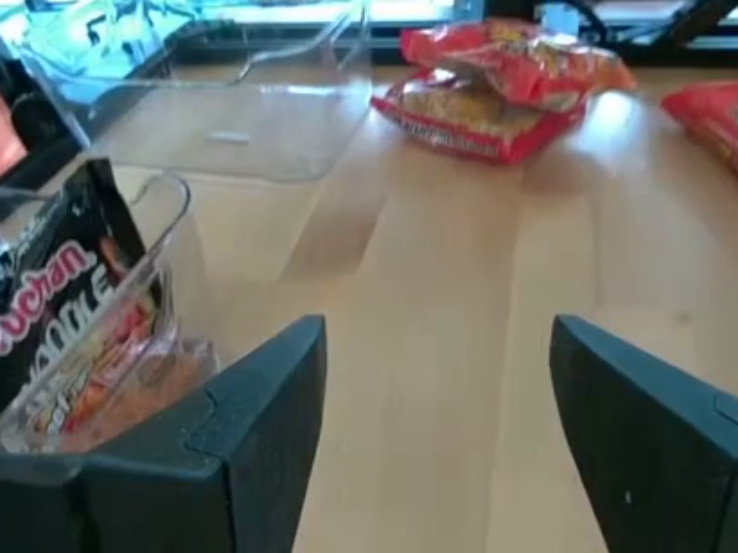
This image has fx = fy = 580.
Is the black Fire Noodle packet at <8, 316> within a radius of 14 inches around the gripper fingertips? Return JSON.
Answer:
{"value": true}
